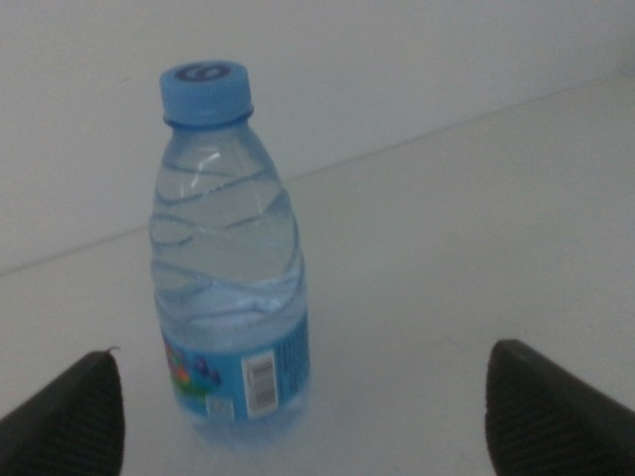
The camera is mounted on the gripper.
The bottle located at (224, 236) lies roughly 4.1 inches from the fingertips.
